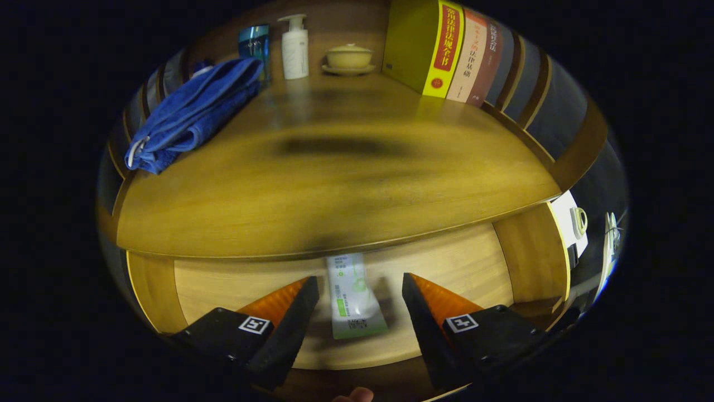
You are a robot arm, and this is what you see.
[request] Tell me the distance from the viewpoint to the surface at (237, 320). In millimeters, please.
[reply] ~53 mm
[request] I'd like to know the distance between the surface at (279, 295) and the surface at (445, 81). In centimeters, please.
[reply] ~31.7 cm
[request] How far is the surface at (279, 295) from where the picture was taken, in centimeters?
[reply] ~9.8 cm
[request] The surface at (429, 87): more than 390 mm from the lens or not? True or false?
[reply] false
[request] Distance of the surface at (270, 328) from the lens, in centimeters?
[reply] ~5.7 cm
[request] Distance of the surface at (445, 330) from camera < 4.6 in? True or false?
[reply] true
